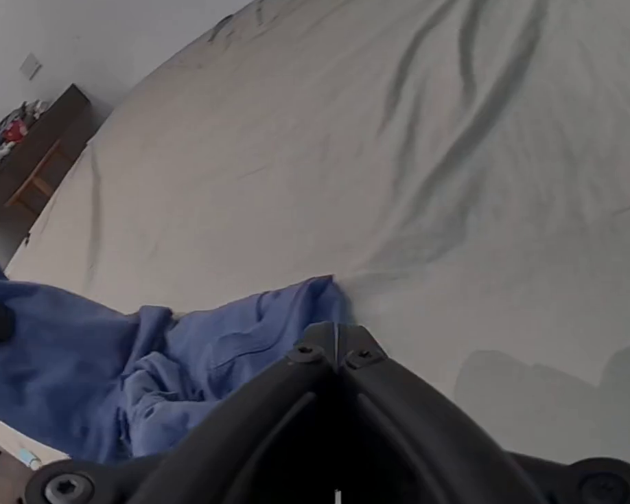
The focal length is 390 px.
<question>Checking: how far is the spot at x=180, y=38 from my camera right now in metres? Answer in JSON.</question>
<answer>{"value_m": 1.391}</answer>
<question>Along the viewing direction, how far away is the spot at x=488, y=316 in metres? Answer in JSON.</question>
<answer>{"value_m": 0.203}</answer>
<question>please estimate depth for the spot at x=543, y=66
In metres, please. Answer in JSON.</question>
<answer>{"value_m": 0.266}</answer>
